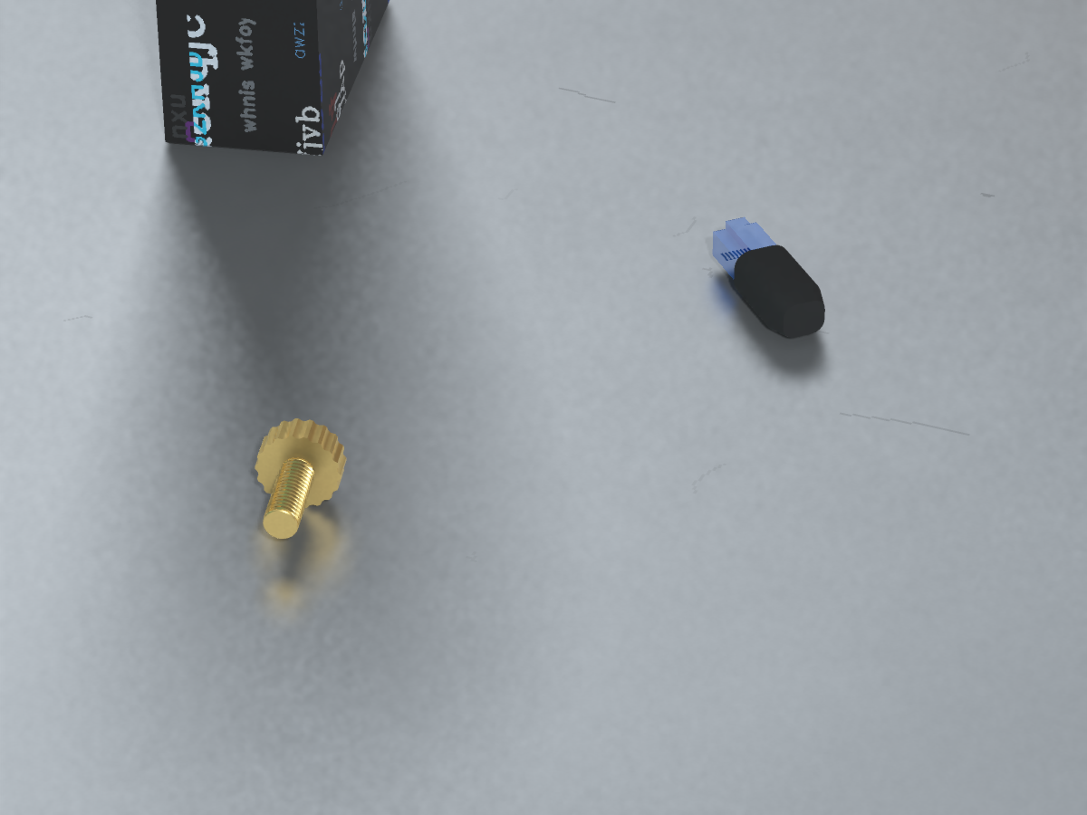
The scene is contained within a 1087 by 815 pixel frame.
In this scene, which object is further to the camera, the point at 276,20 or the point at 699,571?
the point at 276,20

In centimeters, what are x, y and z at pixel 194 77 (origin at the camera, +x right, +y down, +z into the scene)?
(-8.8, -8.3, 102.1)

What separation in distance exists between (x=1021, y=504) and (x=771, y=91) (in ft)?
0.635

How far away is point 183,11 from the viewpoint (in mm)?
1011

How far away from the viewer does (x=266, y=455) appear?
0.892 m

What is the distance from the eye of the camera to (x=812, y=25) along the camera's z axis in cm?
108.5

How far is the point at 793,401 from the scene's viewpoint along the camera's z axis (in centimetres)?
93.3

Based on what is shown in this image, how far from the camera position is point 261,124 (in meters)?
1.025

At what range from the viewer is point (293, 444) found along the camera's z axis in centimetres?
88.9

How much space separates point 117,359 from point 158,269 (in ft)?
0.134

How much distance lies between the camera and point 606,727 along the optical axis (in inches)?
32.78

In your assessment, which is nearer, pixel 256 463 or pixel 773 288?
pixel 256 463

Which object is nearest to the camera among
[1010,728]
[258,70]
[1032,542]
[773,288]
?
[1010,728]

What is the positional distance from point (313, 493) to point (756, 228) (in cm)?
14.6

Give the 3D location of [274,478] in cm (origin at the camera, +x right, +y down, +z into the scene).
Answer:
(-6.0, 1.6, 89.5)

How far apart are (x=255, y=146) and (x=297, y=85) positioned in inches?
0.86

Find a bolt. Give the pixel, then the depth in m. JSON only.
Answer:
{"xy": [297, 472], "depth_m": 0.887}

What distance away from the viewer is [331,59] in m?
1.027
